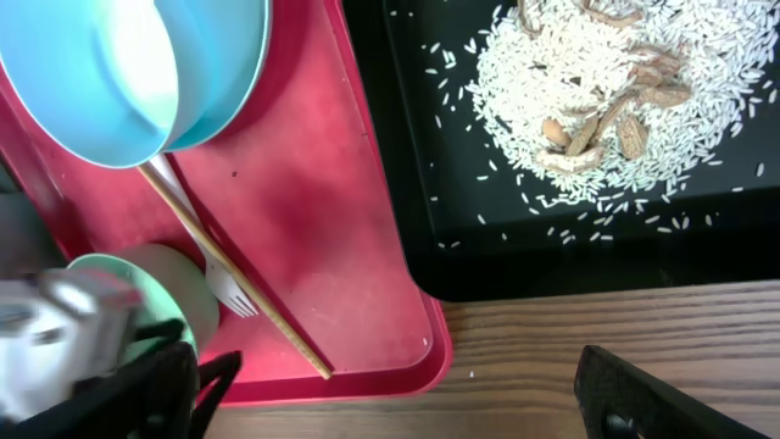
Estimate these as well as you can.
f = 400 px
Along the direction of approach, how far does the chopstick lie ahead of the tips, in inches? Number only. 6.9
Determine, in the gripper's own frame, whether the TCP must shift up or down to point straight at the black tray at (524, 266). down
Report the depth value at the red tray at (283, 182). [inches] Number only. 10.5
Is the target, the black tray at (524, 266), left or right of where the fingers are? right
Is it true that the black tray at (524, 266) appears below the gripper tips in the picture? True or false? False
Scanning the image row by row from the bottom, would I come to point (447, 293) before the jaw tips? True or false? False
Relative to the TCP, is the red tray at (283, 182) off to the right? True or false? False
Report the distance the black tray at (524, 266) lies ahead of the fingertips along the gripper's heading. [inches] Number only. 5.1
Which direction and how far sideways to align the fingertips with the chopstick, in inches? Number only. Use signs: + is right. -3.9
